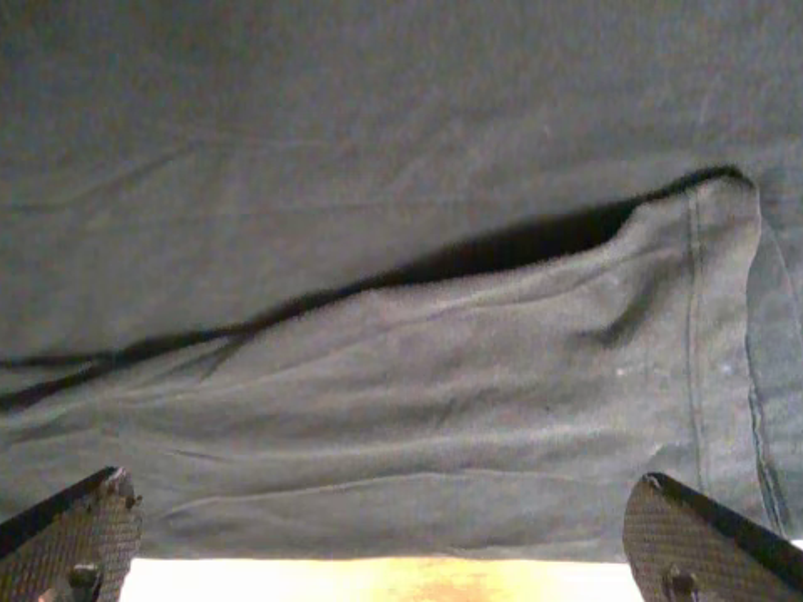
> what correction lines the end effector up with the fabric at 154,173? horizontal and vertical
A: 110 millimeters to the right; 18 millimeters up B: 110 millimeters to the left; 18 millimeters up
B
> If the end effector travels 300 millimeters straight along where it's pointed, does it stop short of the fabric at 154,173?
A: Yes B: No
B
